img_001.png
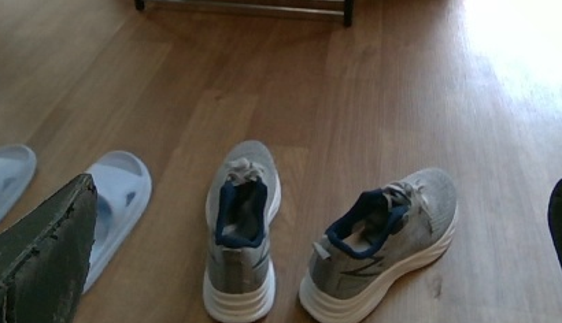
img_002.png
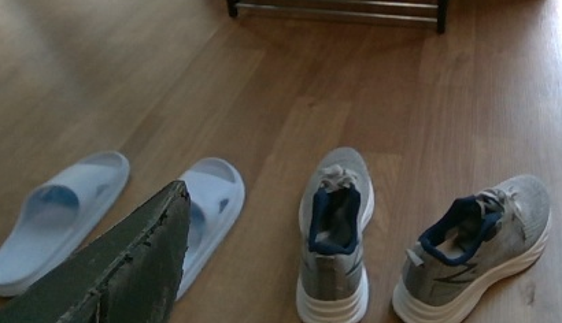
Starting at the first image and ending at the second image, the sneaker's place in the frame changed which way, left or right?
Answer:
right
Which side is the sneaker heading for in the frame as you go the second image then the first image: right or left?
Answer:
left
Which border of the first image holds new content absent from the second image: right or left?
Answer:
right
